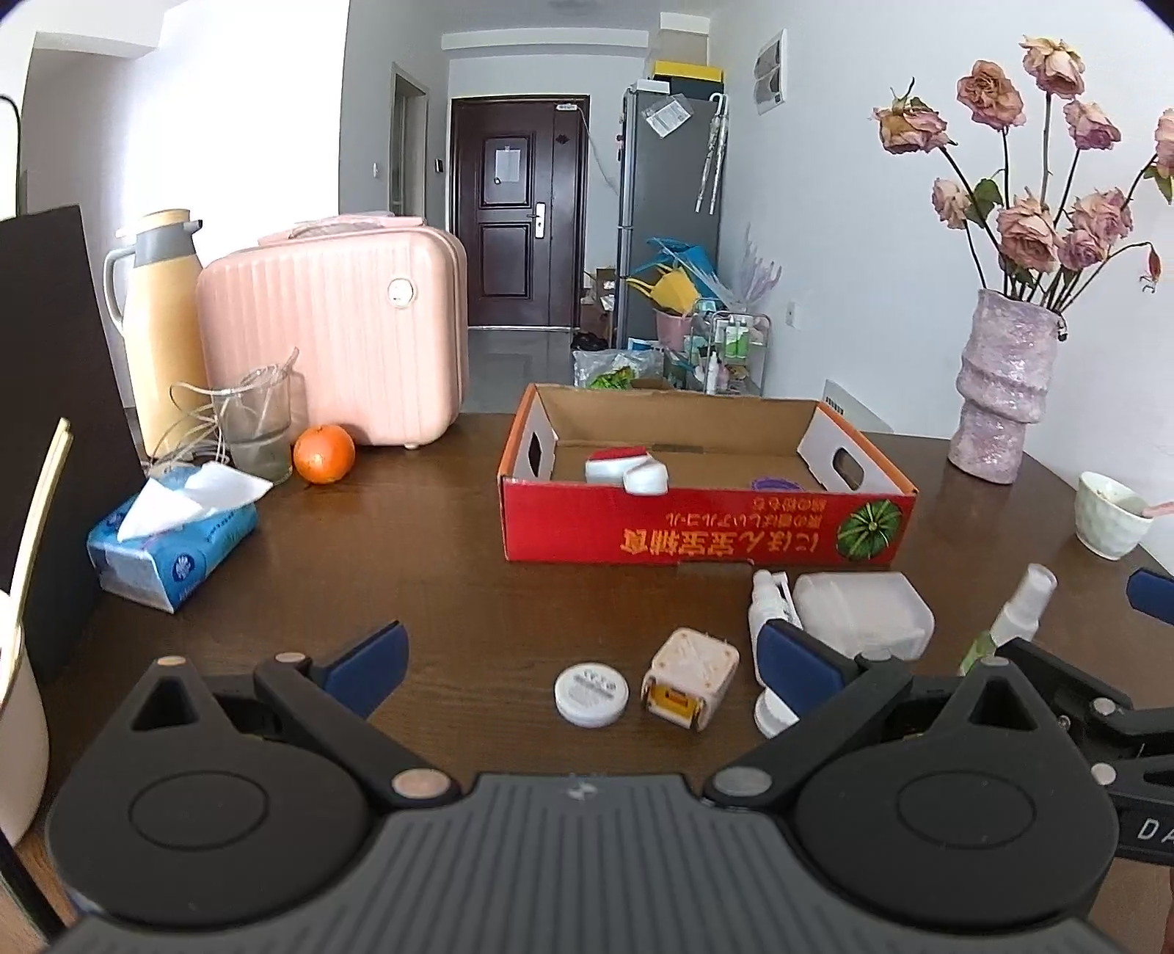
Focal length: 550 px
In a horizontally mirrored copy of this shot, the green spray bottle located at (1017, 615) sits on which side of the pale pink plug-shaped adapter, right or left?
=> left
If the two objects were slid sideways until they lined up along the camera's line of sight, which would block the other from view, the green spray bottle located at (1017, 615) or the white nasal-spray bottle located at (769, 604)?
=> the green spray bottle
To move the view from the pale pink plug-shaped adapter over to the green spray bottle located at (1017, 615), should the frame pan left or right?
=> right
